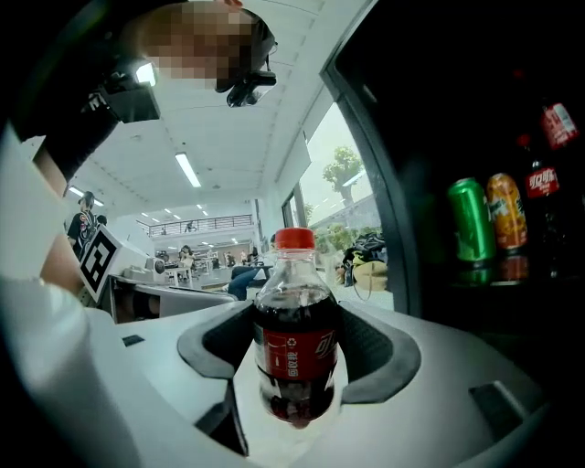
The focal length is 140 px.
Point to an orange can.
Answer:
(505,211)

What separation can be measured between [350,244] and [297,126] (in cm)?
194.4

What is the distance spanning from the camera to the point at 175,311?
0.095m

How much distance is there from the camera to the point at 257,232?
414.9 cm

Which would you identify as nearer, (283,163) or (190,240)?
(283,163)

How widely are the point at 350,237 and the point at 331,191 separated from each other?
605 mm

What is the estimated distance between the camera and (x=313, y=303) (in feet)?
0.283

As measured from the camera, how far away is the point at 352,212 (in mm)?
1355

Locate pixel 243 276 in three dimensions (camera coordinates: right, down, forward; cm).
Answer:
(-62.7, 52.0, 161.8)

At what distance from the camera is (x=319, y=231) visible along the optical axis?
2010mm

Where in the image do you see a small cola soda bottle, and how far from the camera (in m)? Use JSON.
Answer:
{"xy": [295, 338], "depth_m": 0.079}

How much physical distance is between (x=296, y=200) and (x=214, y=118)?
1954 millimetres

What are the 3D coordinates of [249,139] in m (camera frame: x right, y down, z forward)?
(-0.840, -1.811, 2.259)

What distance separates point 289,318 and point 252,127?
2810 mm

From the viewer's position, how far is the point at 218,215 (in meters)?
4.120

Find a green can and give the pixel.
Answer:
(471, 219)

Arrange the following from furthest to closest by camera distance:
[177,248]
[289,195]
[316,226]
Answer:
1. [177,248]
2. [289,195]
3. [316,226]

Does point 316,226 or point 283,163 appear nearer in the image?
point 316,226

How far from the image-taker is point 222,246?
421.4cm

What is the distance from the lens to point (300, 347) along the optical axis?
0.079 metres
